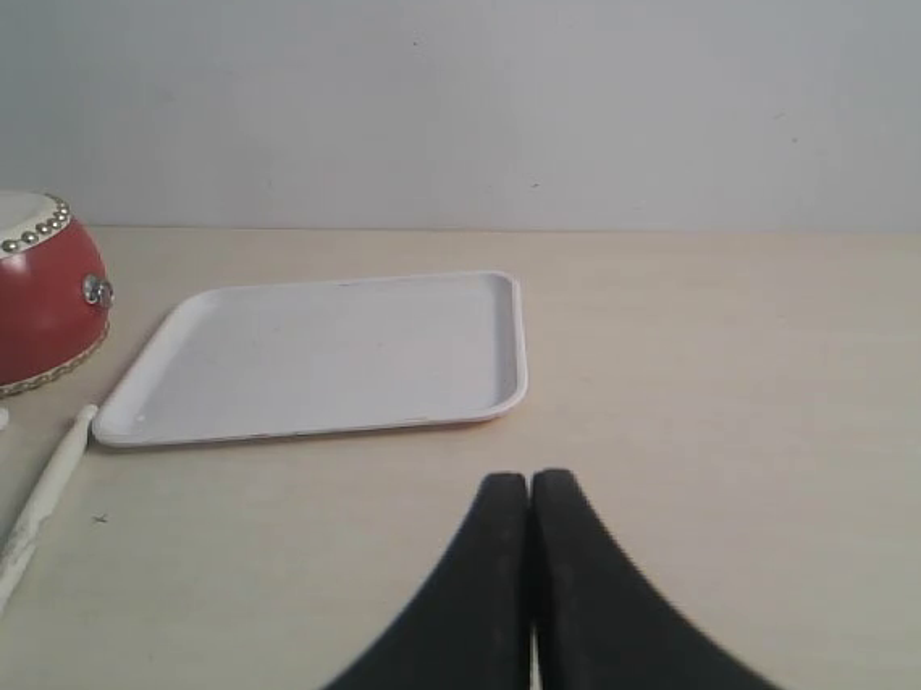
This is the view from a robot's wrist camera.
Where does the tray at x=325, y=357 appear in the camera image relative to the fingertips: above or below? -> above
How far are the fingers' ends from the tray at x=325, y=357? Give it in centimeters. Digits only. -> 44.7
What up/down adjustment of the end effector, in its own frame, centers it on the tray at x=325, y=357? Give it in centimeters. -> down: 14.9
